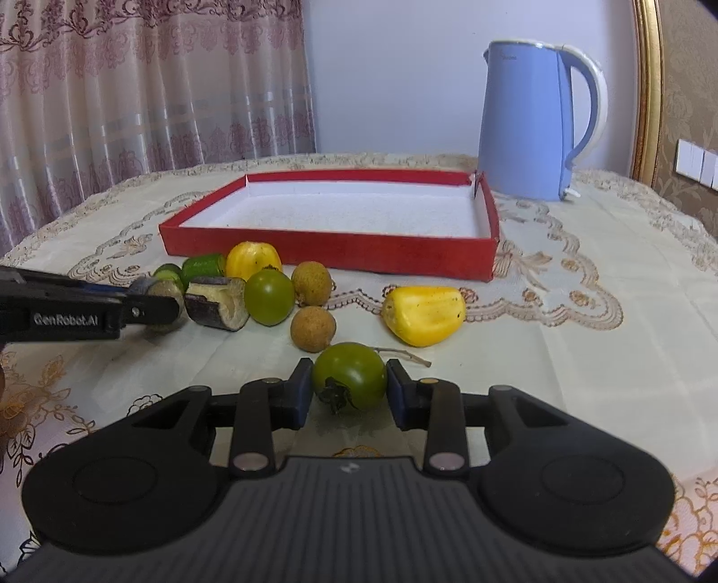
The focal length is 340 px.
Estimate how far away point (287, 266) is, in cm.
27.9
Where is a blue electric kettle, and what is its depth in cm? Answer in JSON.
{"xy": [529, 154], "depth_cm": 38.8}
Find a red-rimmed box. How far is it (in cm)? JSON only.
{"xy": [380, 221], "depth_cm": 34.6}
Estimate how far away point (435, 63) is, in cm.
92.8
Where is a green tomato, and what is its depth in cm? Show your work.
Position in the image: (268, 290)
Opposite edges: (269, 268), (269, 326)
Apparent span = 326 - 268 = 58 px
Actual span: about 3.8 cm
Distance from the camera = focal length * actual span / apparent span = 340 * 3.8 / 58 = 22.3 cm
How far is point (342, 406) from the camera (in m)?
0.129
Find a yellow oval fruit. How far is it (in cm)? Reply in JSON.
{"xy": [247, 258], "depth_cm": 22.9}
